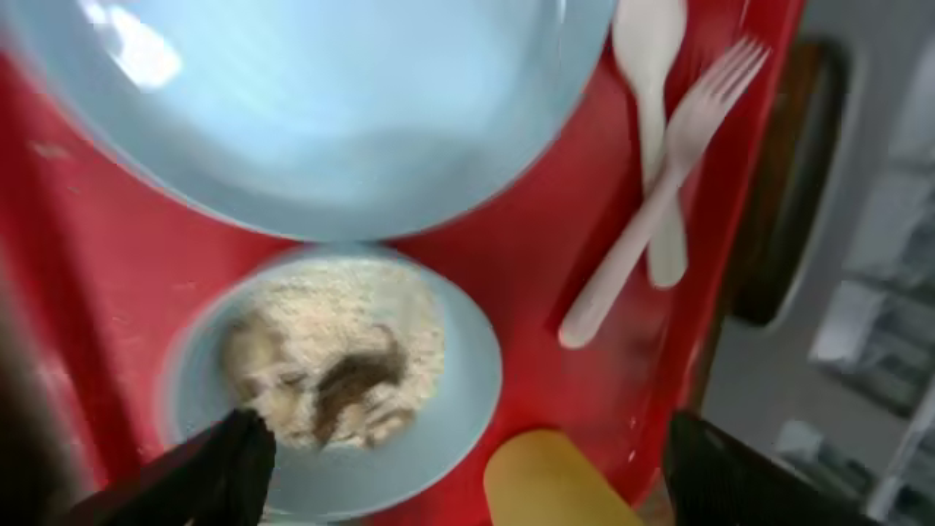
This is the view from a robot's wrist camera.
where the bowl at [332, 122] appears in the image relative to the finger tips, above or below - Above
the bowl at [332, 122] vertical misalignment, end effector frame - Up: 0.042 meters
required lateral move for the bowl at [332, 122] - Left
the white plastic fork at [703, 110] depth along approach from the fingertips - 0.153 meters
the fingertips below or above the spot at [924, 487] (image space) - Above
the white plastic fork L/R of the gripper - Right
